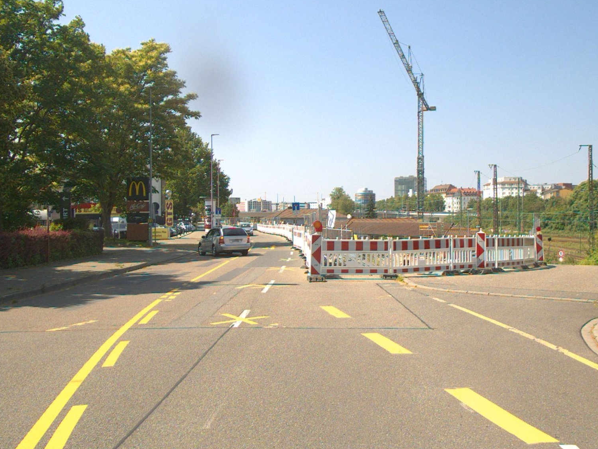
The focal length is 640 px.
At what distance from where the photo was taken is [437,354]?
7.13 m

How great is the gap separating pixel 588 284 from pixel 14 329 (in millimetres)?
11942

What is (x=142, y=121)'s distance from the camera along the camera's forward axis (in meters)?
42.4

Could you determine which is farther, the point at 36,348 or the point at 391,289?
the point at 391,289

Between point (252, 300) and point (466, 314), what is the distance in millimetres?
4201

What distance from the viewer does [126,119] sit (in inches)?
1682

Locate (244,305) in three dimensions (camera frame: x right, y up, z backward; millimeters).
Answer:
(-993, -1421, -11905)

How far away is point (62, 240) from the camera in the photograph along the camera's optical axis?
82.9ft

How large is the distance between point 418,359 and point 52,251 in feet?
66.6

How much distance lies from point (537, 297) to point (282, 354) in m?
7.28

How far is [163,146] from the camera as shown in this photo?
145 ft

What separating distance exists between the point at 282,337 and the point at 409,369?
7.59 feet

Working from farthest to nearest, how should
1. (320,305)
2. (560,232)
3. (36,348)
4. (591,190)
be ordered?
(591,190)
(560,232)
(320,305)
(36,348)

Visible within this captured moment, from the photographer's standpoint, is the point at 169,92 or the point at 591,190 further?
the point at 591,190

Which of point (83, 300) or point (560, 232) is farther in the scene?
point (560, 232)

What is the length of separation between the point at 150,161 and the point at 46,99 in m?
13.9

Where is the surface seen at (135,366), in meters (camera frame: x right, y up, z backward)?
(-1.72, -1.43, -6.83)

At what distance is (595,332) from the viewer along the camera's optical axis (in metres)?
8.64

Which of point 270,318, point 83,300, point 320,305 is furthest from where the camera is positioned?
point 83,300

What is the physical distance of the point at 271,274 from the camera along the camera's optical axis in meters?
18.9

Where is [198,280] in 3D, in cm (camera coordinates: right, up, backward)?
(-276, -146, -1780)

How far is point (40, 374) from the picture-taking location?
6.69 meters

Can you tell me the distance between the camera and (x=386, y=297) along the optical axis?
43.1 ft
